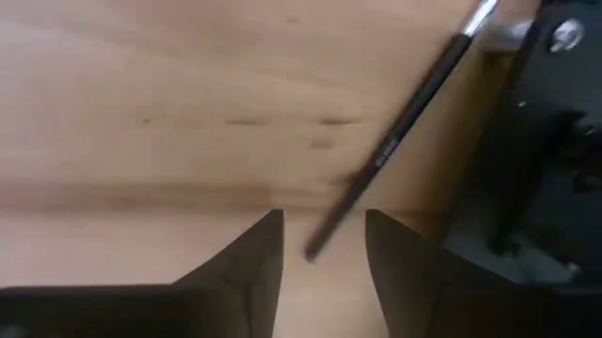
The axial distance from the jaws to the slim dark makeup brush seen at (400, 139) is 2.4 cm.
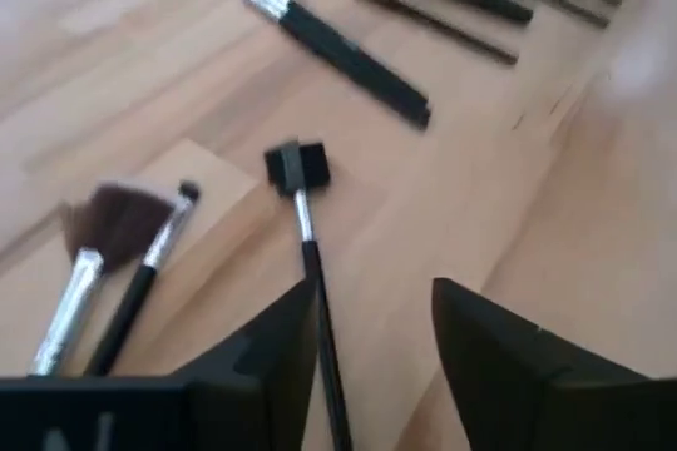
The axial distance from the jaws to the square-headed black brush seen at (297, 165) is 6.4 cm.
